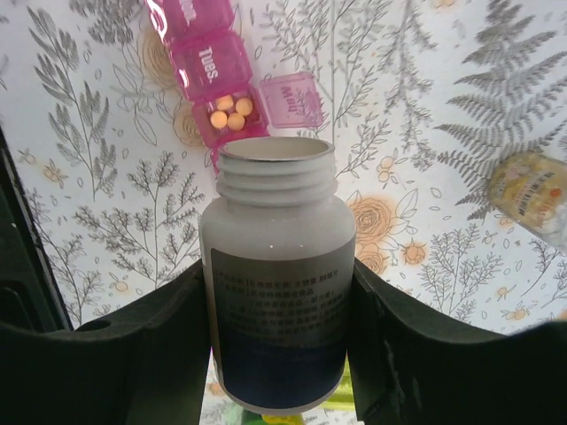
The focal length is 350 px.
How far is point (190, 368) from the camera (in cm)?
10.2
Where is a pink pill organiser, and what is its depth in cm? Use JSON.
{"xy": [207, 53], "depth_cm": 18.1}
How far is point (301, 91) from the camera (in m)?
0.173
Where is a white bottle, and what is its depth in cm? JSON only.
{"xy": [278, 234], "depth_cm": 9.1}
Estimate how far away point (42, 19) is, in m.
0.184
